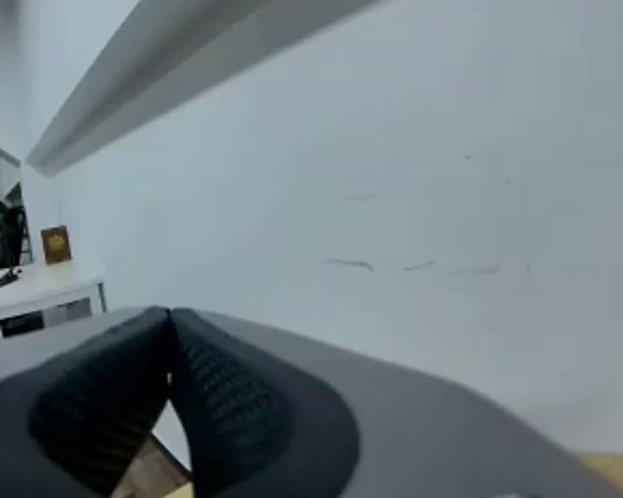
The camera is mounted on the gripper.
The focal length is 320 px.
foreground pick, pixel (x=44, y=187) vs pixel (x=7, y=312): pixel (x=7, y=312)
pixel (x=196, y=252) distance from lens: 0.811 m
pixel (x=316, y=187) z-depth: 0.553 m
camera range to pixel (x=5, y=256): 1.619 m
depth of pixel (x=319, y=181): 0.548 m
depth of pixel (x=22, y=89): 1.469 m
